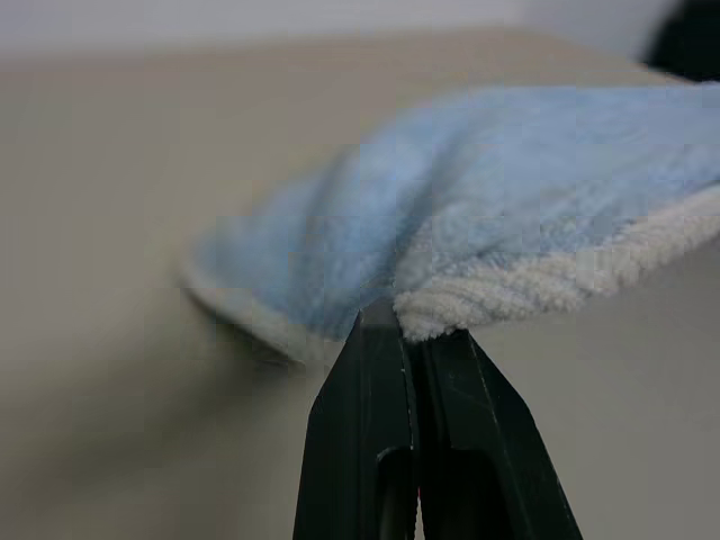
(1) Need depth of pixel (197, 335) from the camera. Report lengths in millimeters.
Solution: Along the camera's viewing axis, pixel (197, 335) is 182 mm out.
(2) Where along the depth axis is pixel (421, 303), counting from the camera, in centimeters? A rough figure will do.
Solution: Measured from the camera, pixel (421, 303) is 8 cm away.
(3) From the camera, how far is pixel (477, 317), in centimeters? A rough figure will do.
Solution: In this image, the depth of pixel (477, 317) is roughly 7 cm.
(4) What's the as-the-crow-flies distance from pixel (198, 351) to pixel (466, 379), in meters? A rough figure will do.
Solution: The real-world distance between pixel (198, 351) and pixel (466, 379) is approximately 0.14 m.
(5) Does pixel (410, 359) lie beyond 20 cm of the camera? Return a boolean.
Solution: false
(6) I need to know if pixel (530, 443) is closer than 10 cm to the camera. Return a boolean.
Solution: true
